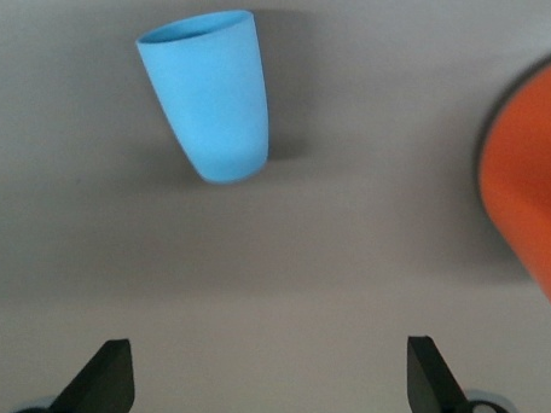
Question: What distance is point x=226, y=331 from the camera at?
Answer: 46.4 cm

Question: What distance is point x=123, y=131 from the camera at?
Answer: 37.0 cm

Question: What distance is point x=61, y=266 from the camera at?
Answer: 44.1 cm

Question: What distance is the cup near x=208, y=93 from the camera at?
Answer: 30.2 cm

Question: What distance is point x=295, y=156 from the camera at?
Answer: 36.8 cm

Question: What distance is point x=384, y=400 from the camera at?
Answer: 49.4 cm

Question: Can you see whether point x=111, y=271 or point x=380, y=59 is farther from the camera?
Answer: point x=111, y=271

